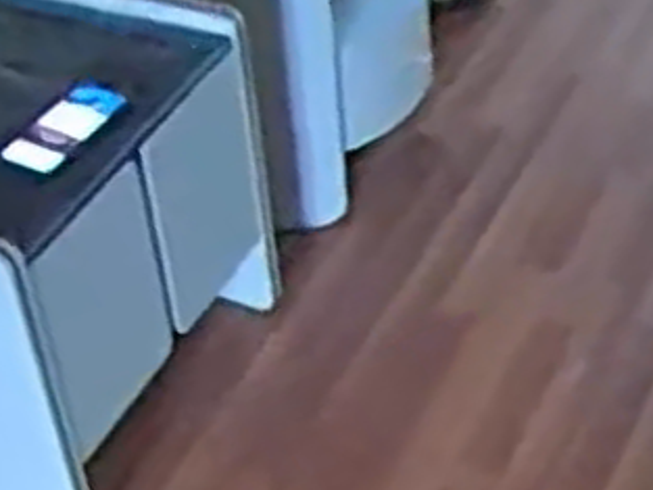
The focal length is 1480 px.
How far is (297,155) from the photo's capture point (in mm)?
2199

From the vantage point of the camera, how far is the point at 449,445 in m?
1.790

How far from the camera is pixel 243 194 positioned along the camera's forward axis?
1877 millimetres

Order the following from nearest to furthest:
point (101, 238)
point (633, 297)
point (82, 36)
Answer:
point (101, 238) → point (82, 36) → point (633, 297)

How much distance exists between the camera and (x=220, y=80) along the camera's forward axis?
172.5 centimetres

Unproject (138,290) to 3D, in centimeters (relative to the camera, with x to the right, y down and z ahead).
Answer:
(-21.6, 5.3, 170.4)

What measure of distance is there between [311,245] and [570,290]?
1.354 feet

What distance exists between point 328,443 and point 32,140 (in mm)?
514

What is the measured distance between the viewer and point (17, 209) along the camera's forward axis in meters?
1.606

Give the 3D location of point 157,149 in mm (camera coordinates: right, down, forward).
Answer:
(-191, -108, 1665)

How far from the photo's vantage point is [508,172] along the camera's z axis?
7.485 feet

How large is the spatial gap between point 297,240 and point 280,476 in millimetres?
571

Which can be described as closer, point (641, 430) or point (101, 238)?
point (101, 238)

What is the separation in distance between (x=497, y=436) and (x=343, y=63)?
60.3cm

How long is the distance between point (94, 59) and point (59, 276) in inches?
12.65

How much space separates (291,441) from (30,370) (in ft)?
1.090

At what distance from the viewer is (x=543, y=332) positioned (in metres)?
2.013

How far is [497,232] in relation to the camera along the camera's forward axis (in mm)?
2139

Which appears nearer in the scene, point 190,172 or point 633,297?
point 190,172

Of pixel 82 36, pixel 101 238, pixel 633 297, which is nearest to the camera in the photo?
pixel 101 238

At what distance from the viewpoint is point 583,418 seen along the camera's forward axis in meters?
1.865

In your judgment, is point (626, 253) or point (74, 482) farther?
point (626, 253)

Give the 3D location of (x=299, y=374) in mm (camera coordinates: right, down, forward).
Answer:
(-37, 175, 2013)
